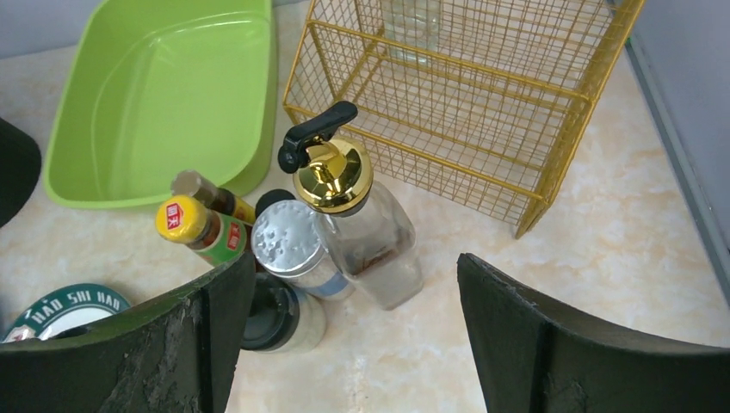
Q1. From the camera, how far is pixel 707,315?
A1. Roughly 34.1 centimetres from the viewpoint.

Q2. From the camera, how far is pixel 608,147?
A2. Roughly 41.5 centimetres from the viewpoint.

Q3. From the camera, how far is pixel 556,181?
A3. Roughly 28.4 centimetres from the viewpoint.

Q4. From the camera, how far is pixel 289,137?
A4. Roughly 12.8 centimetres from the viewpoint.

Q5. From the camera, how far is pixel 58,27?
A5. Roughly 61.0 centimetres from the viewpoint.

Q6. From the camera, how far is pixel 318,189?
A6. Roughly 15.7 centimetres from the viewpoint.

